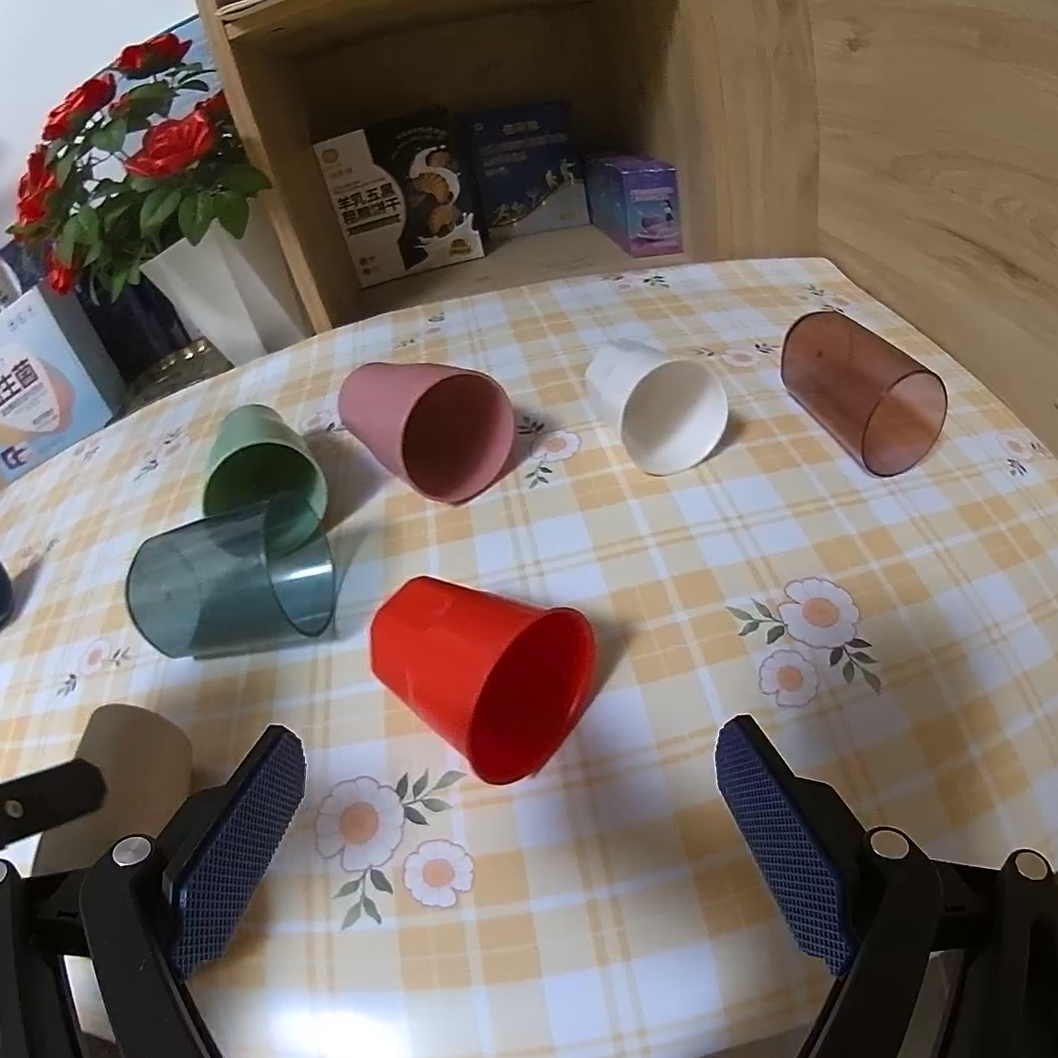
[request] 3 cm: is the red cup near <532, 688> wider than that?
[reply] Yes
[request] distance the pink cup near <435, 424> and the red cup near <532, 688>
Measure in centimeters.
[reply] 18.3 cm
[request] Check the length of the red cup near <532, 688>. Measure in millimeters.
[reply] 83 mm
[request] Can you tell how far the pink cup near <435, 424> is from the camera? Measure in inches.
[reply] 12.9 in
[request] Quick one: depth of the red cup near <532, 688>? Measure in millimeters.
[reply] 215 mm
